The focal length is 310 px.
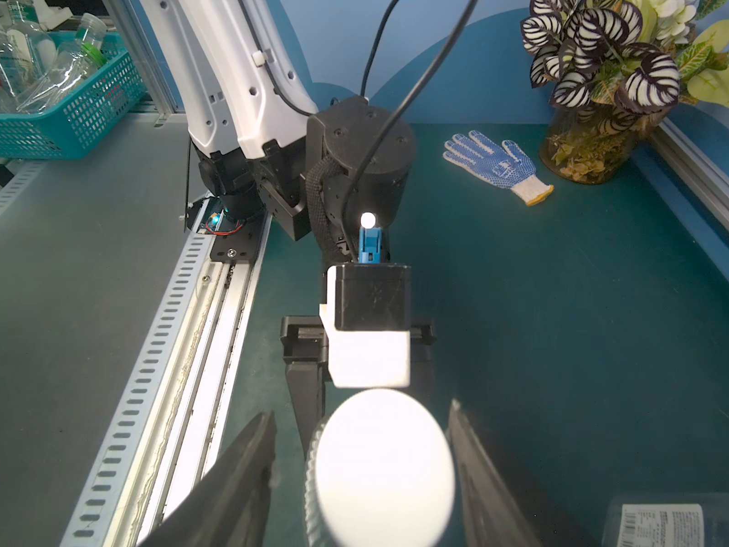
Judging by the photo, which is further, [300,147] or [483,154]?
[483,154]

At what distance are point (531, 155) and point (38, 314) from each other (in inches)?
35.18

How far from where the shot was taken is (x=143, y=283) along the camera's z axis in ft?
1.50

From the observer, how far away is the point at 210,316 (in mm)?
432

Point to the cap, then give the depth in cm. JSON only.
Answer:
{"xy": [384, 469], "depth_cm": 8.2}

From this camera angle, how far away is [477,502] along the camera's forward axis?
0.249 ft

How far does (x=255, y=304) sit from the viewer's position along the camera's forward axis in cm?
44.6

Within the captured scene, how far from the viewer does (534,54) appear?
48.7 centimetres

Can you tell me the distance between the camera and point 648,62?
37.2cm

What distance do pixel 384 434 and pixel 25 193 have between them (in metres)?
0.81

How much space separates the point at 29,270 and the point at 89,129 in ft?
1.01

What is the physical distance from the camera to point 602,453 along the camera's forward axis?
1.174 feet

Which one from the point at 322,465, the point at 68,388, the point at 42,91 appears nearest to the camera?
the point at 322,465

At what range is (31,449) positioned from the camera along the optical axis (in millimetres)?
341

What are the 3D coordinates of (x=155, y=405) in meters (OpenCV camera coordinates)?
(-0.250, 0.145, 0.369)

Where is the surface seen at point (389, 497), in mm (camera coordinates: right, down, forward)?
(6, 51, 79)

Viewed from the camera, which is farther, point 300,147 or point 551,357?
point 551,357

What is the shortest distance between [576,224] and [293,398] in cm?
57.3
